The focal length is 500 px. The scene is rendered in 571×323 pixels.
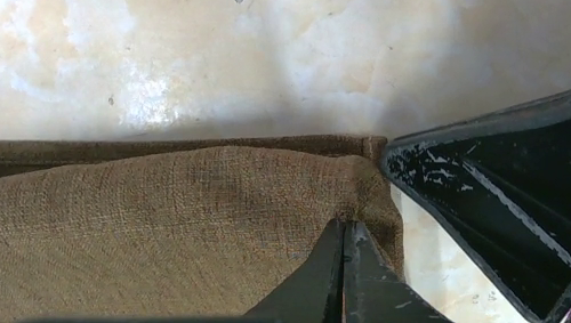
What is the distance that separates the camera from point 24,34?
0.196m

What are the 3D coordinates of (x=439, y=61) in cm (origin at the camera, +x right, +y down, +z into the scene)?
(5.5, -3.6, 17.3)

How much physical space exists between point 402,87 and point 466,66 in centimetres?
2.4

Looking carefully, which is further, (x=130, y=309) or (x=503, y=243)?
(x=130, y=309)

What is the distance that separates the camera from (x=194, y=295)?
20.5 cm

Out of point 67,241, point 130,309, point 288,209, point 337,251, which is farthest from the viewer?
point 130,309

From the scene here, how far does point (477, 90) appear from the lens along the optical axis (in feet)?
0.570

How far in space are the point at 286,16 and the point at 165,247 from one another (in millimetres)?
95

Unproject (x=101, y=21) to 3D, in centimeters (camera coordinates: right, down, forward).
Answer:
(-6.6, -5.1, 18.9)

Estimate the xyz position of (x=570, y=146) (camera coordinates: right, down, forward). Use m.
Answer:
(0.073, -0.004, 0.118)

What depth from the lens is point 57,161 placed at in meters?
0.211

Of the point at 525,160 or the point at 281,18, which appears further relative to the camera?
the point at 281,18

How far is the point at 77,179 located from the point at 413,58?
131mm

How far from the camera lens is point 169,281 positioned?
0.202 m

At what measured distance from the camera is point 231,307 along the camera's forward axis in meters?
0.207

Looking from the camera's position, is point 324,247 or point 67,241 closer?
point 324,247

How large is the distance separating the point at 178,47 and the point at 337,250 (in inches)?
4.24

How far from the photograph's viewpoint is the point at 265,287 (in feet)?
0.641

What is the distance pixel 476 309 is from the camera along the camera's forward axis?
202 mm

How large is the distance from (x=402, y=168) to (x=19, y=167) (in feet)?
0.507

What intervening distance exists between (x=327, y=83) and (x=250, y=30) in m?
0.033

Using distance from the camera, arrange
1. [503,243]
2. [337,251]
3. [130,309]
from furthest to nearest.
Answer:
[130,309]
[503,243]
[337,251]

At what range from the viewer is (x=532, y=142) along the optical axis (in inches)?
4.96
